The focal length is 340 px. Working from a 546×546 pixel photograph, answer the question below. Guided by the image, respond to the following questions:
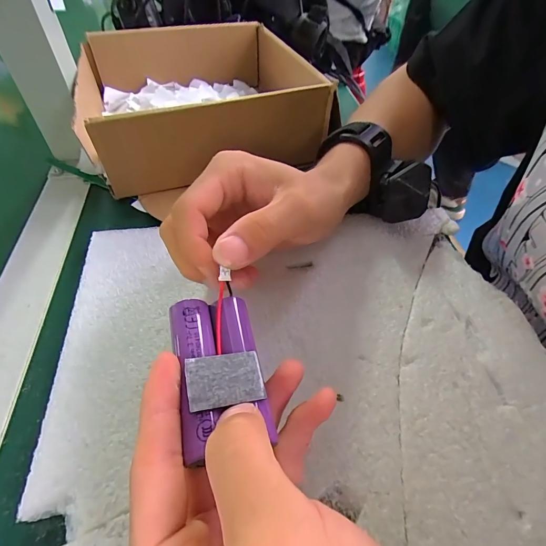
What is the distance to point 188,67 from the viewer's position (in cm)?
43.9

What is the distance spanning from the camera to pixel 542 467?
16.1 cm

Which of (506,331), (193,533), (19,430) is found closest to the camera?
(193,533)

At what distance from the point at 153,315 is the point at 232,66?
385mm

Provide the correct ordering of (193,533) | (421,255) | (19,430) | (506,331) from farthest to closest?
(421,255)
(506,331)
(19,430)
(193,533)

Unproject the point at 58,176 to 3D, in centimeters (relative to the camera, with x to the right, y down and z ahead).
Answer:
(-20.0, -9.0, 31.6)

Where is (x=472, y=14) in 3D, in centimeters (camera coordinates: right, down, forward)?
(15.1, -19.6, 25.6)

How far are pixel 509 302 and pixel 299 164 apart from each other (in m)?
0.212

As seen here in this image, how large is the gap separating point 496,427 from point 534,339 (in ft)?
0.227

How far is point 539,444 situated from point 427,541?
75mm

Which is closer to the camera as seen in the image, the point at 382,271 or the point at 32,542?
the point at 32,542

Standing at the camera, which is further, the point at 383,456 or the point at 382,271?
the point at 382,271

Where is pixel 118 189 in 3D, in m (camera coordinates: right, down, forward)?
(-0.131, -0.071, 0.286)

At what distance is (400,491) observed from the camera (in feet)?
0.511

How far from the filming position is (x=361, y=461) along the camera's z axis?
164 millimetres

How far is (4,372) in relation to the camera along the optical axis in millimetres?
198

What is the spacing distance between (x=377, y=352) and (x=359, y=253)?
80 mm

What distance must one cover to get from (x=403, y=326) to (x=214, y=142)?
20.8cm

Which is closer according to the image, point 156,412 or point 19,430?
point 156,412

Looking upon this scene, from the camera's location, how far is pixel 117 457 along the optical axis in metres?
0.160

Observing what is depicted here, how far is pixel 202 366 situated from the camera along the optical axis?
5.27 inches

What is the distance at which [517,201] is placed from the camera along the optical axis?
0.217m

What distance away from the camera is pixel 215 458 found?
0.318 feet
